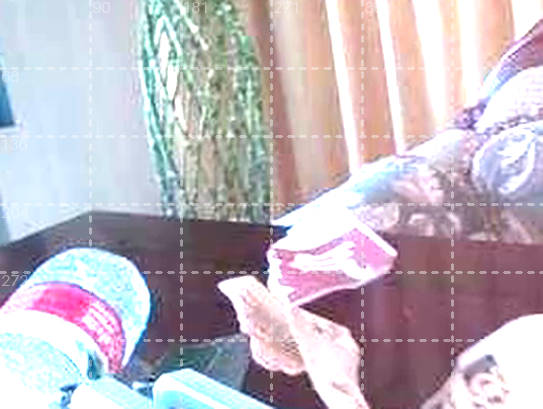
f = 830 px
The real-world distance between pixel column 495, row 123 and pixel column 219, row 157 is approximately 0.85 metres.
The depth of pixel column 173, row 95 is 2.13 metres.
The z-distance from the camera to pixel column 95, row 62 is 2.90 metres.
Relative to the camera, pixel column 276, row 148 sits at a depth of 2.95 metres.
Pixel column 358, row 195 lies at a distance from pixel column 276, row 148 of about 1.51 metres.
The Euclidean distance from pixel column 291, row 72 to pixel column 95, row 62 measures 0.66 metres.
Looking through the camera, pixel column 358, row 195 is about 1.45 metres away.
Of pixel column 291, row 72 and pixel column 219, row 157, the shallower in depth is pixel column 219, row 157.
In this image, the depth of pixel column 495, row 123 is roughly 1.55 metres.
